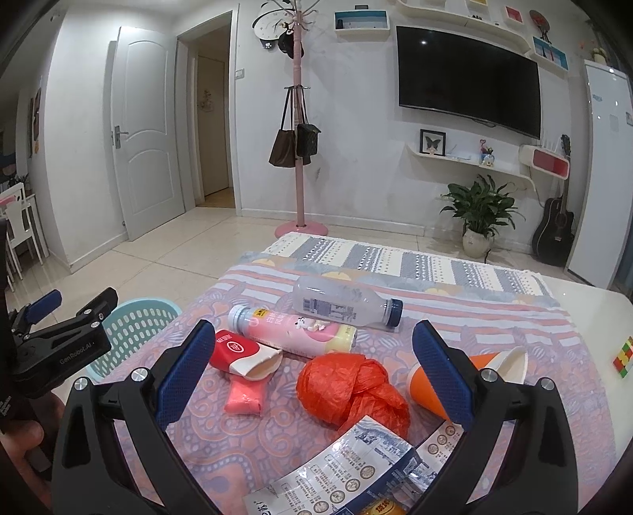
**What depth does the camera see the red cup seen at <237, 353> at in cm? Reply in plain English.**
It's roughly 23.8 centimetres from the lens.

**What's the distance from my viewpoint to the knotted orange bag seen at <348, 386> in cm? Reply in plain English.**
About 20.0 centimetres from the camera.

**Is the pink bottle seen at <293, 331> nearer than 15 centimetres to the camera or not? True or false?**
false

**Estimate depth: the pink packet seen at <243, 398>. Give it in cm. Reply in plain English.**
Depth: 21.0 centimetres.

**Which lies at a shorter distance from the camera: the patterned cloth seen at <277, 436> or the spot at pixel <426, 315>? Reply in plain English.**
Going with the patterned cloth seen at <277, 436>.

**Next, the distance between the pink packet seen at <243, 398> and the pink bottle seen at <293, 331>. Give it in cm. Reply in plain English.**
It comes to 10.0 centimetres.

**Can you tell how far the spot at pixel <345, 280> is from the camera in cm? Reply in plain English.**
Its depth is about 44.8 centimetres.

